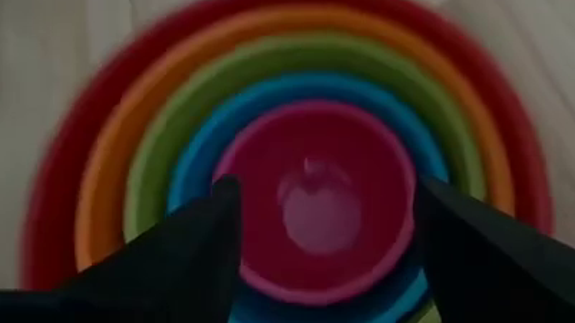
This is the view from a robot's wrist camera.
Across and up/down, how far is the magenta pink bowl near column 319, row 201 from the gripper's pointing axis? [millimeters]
The gripper should go 10 millimeters to the right and 91 millimeters down.
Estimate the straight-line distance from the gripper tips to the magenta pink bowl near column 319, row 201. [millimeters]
That's about 173 millimeters.
